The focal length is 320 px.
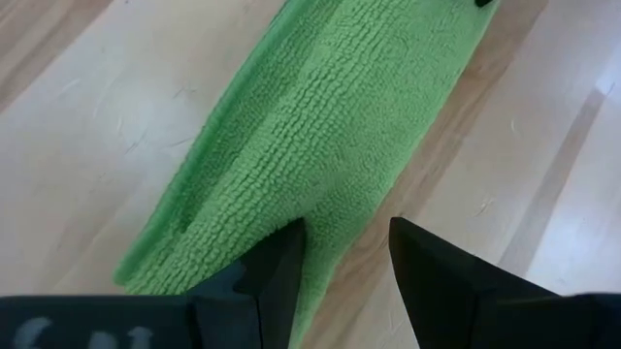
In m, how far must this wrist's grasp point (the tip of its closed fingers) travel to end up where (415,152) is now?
0.039

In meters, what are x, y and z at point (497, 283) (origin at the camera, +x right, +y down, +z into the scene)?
(0.036, 0.021, 0.061)

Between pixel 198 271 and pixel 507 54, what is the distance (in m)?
0.134

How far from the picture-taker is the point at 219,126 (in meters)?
0.095

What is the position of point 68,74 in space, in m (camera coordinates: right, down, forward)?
(-0.070, -0.030, 0.089)

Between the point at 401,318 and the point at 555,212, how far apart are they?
7.5 centimetres

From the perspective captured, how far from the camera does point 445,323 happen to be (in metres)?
0.068

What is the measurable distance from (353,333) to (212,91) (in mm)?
91

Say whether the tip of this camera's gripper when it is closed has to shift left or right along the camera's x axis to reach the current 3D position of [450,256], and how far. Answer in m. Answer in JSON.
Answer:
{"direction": "right", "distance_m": 0.022}

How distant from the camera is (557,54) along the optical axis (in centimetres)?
12.3

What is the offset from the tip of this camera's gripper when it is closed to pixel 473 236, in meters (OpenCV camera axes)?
(0.049, 0.002, 0.005)

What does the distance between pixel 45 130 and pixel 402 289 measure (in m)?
0.112

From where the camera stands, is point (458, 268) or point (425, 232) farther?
point (425, 232)

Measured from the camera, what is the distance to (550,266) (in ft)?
0.398

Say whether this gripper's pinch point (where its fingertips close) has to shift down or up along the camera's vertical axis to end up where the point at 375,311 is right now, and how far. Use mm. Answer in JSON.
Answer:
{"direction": "down", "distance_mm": 27}

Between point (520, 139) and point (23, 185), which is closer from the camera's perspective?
point (23, 185)

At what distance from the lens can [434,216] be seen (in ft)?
0.367

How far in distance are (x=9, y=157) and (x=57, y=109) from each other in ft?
0.059

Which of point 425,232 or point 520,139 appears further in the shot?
point 520,139

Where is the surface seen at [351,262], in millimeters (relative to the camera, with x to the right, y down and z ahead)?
(13, 29, 107)

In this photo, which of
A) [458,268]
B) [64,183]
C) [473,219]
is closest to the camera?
[458,268]

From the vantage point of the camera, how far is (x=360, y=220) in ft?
0.345

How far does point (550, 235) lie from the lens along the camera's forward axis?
12.1cm

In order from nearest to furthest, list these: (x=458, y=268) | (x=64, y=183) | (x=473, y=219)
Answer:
1. (x=458, y=268)
2. (x=64, y=183)
3. (x=473, y=219)

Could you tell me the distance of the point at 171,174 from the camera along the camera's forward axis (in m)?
0.094

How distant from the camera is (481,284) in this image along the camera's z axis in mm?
61
